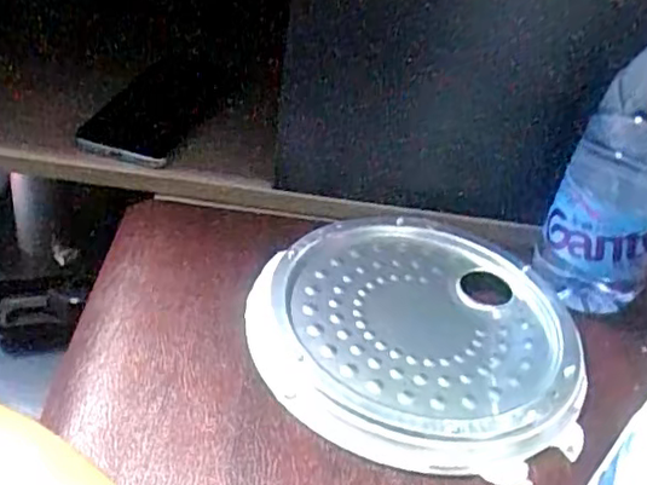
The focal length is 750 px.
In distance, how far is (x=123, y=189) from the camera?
1.829ft

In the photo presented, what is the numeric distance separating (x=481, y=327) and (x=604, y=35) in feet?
0.807

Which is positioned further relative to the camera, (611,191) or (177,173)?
(177,173)

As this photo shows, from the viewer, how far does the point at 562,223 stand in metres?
0.490

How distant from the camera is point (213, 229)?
0.537m

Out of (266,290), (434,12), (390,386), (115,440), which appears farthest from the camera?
(434,12)

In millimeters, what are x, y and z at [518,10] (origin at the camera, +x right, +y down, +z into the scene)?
(132, -158, 526)

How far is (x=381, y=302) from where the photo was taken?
1.571ft

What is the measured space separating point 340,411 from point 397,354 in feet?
0.178

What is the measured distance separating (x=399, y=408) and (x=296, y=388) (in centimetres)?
5.7

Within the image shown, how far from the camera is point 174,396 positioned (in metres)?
0.406

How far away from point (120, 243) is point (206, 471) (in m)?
0.192

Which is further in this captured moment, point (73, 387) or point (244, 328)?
point (244, 328)

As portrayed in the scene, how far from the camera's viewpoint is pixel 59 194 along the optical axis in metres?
0.567

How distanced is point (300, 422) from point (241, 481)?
49mm

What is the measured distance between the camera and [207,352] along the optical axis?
437 mm

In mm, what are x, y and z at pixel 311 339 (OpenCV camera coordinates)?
(-7, 57, 436)

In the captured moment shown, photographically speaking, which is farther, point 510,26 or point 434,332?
point 510,26

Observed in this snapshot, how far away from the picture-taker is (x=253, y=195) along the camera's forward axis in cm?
55.4

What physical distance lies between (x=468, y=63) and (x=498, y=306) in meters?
0.193

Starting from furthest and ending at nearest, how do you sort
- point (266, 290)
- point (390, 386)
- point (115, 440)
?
point (266, 290), point (390, 386), point (115, 440)

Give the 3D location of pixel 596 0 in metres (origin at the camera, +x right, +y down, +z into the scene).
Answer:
(0.185, -0.164, 0.528)

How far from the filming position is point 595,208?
1.567 feet
